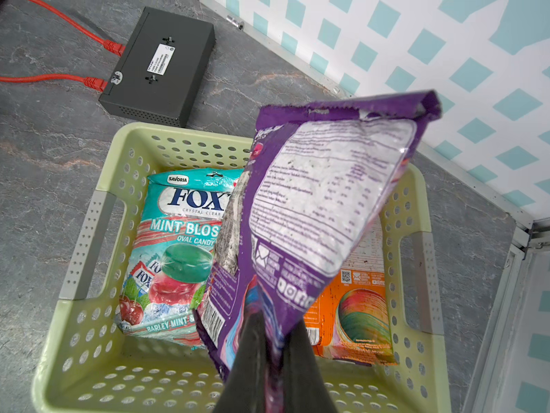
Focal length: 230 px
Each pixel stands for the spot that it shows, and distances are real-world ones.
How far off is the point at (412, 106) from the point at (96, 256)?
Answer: 0.227 metres
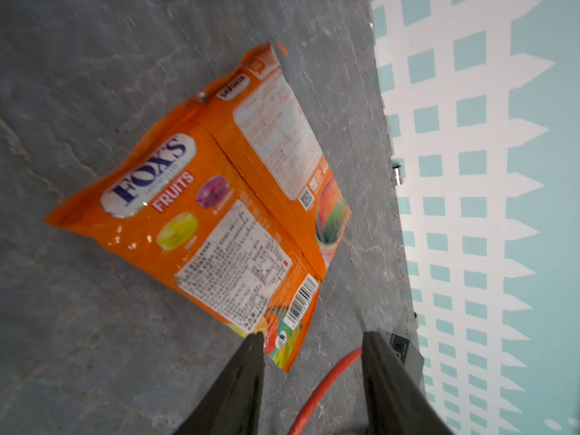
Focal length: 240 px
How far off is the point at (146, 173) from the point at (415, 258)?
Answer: 0.427 metres
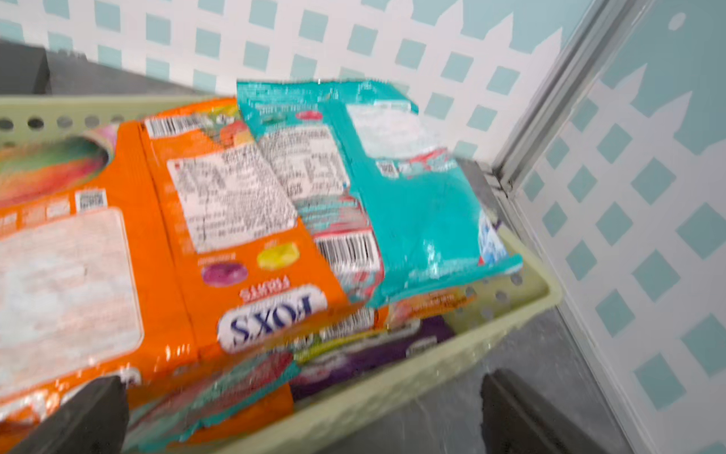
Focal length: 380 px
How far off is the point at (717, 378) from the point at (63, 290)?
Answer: 0.413 metres
